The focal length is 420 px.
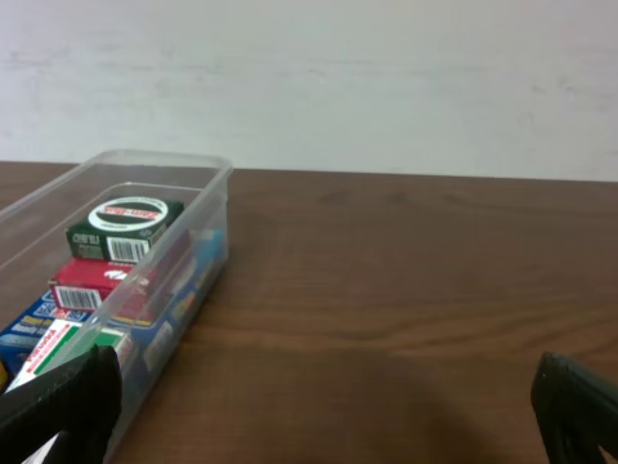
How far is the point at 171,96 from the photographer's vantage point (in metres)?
0.574

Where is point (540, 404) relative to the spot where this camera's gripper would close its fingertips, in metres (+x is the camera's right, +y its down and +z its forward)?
(0.048, 0.004, -0.004)

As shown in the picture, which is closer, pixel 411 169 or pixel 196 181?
pixel 196 181

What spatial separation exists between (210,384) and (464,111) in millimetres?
466

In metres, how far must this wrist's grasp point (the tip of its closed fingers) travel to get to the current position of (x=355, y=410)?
0.203

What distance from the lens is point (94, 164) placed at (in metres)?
0.374

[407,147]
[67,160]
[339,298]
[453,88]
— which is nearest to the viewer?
[339,298]

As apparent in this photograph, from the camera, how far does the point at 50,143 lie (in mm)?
630

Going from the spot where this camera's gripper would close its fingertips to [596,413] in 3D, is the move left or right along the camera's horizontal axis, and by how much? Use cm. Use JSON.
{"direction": "right", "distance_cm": 4.8}

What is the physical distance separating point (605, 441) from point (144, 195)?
40.1 cm

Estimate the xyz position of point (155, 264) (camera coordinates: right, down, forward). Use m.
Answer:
(-0.096, 0.021, 0.266)

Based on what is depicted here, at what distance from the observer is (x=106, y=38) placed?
21.48 inches

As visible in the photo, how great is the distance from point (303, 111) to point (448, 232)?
0.254 meters

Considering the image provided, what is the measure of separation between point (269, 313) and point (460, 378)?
0.522ft

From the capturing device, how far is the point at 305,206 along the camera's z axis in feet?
1.713

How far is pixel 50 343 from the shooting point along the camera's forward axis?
0.246 m

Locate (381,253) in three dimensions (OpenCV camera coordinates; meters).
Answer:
(0.077, 0.022, 0.435)

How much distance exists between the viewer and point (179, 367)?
308mm

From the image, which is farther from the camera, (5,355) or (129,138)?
(129,138)

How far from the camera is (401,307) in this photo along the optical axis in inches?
14.32

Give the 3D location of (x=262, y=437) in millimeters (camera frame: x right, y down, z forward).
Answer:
(-29, 128, 261)

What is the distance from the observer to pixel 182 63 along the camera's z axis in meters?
0.552

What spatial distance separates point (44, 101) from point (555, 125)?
71.3 cm

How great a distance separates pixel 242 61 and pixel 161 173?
0.222 meters

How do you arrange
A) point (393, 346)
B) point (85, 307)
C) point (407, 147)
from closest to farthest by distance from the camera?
point (85, 307) → point (393, 346) → point (407, 147)

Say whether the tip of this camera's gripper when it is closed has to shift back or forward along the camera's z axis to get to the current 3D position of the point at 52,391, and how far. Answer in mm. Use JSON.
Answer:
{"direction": "back", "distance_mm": 21}

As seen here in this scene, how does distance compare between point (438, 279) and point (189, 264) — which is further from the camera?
point (438, 279)
